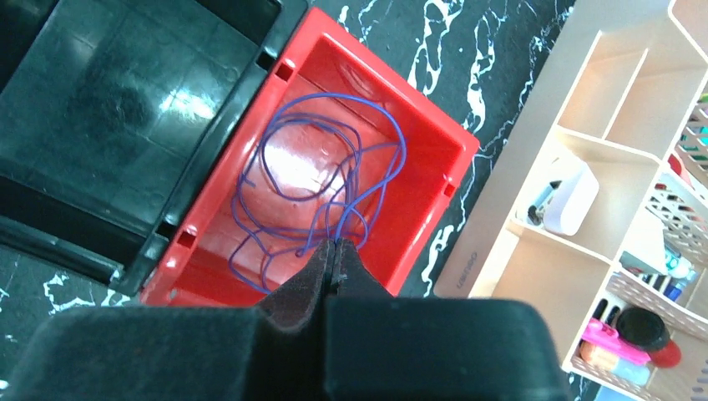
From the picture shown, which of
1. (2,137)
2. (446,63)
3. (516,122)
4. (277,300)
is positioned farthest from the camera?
(516,122)

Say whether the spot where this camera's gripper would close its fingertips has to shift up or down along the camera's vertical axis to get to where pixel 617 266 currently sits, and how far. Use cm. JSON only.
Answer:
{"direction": "down", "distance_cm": 2.6}

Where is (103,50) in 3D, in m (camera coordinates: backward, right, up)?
(-0.205, -0.143, 0.088)

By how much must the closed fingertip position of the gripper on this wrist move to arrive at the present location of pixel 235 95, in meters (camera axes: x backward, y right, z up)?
(-0.013, -0.046, 0.066)

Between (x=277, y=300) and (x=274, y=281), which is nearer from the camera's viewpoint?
(x=277, y=300)

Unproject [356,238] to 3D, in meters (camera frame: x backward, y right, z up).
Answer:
(-0.261, 0.001, -0.025)

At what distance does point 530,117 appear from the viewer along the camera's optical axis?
0.302 meters

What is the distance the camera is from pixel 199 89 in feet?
0.739

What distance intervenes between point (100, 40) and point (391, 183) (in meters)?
0.194

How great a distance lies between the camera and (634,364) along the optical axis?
38.5 cm

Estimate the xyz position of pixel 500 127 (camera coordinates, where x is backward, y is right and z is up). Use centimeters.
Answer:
(-31.1, 12.6, 6.6)

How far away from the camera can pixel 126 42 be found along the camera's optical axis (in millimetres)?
208

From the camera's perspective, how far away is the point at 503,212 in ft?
0.921

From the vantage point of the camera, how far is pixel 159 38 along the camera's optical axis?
8.40 inches

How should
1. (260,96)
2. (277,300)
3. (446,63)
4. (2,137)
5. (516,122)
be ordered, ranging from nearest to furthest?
(277,300), (260,96), (2,137), (446,63), (516,122)

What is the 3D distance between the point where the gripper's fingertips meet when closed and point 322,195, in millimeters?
116

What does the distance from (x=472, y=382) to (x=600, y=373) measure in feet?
1.303

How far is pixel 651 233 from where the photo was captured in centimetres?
33.3

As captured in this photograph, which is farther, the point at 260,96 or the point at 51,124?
the point at 51,124

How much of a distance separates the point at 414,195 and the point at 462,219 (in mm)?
105

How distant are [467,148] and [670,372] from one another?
39.8cm

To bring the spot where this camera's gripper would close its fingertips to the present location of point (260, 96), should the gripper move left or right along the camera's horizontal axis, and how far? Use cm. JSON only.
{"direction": "left", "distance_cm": 3.5}

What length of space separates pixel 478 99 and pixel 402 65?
7.4 centimetres

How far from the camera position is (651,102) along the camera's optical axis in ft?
0.922

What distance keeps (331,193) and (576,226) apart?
0.182 meters

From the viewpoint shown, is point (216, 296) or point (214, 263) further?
point (214, 263)

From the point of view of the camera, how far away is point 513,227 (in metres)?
0.300
